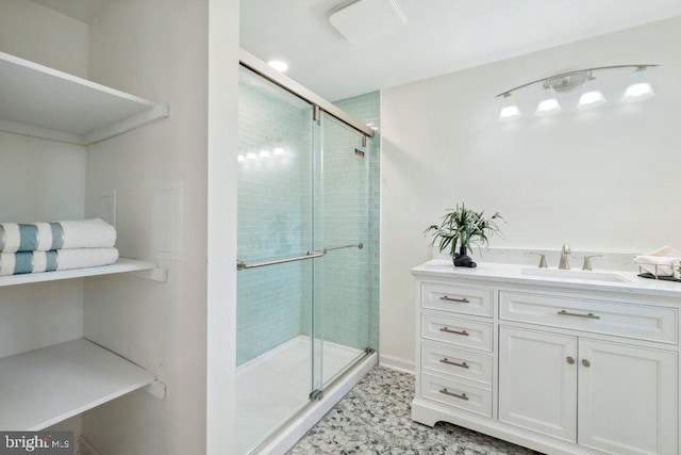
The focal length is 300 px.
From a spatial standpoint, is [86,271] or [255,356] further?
[255,356]

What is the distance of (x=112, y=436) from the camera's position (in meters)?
1.33

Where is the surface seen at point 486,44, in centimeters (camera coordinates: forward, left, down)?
(190, -93, -117)

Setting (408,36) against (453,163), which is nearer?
(408,36)

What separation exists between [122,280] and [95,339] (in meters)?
0.39

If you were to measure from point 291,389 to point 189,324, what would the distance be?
1.06 meters

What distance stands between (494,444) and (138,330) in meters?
1.88

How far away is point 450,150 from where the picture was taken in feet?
7.41

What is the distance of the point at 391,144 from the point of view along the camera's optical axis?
2.50m

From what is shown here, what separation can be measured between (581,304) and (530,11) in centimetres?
154

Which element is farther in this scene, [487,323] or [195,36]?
[487,323]

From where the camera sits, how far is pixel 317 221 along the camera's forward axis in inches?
79.1

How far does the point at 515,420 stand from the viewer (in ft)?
5.14

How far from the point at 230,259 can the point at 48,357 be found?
3.07 feet

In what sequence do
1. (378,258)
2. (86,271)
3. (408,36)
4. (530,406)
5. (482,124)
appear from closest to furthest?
(86,271)
(530,406)
(408,36)
(482,124)
(378,258)

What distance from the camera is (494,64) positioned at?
2102mm

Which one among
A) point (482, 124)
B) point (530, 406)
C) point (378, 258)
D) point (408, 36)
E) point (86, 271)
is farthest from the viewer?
point (378, 258)

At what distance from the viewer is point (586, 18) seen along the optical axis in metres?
1.66

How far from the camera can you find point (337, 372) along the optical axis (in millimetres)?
2203

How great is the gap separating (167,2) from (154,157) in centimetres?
58

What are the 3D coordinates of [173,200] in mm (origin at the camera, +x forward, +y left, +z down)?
(1095, 611, -98)

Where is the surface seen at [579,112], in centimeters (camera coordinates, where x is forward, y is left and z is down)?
(186, -149, -72)

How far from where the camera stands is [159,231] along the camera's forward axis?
115cm
